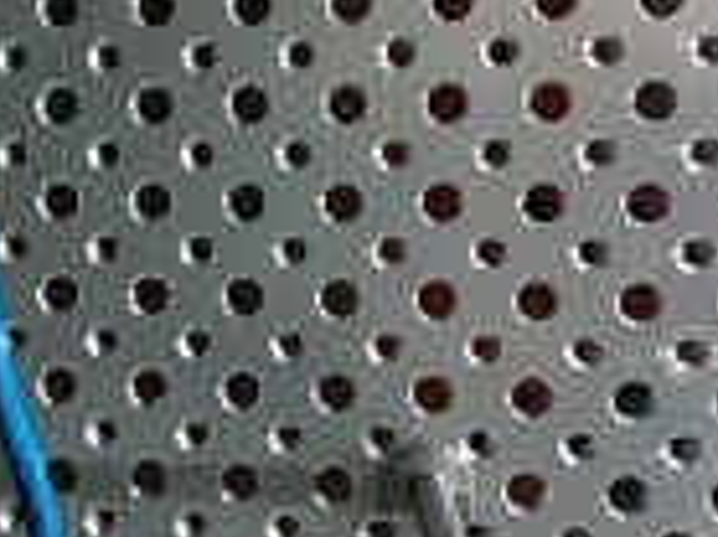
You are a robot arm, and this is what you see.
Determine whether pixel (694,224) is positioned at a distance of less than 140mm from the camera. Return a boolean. false
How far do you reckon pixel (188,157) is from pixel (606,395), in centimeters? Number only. 10.0
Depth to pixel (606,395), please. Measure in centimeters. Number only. 33.5
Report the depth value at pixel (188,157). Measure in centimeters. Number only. 33.3
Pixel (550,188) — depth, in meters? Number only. 0.337
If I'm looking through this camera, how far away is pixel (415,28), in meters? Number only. 0.331
